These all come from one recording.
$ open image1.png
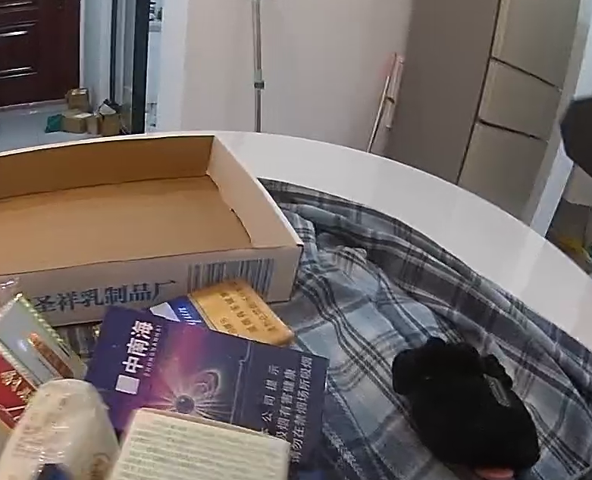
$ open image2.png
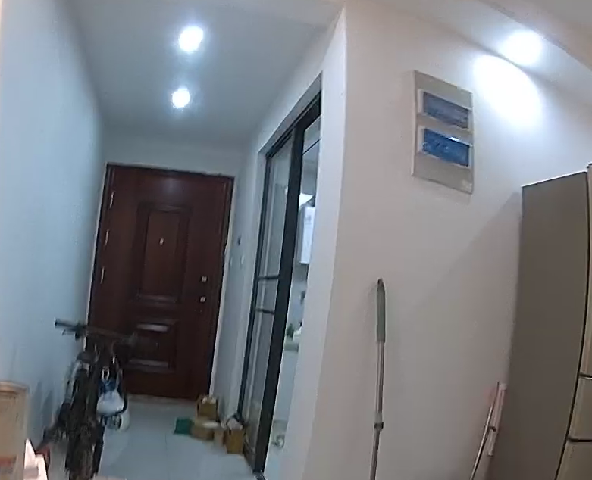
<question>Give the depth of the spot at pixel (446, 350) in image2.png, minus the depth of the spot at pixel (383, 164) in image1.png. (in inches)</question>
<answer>48.1 in.</answer>
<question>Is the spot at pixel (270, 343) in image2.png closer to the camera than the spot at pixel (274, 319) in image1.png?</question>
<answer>No.</answer>
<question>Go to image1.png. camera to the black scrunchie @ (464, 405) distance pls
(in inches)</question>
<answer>7.4 in.</answer>
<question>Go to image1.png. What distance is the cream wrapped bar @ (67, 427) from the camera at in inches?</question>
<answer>4.5 in.</answer>
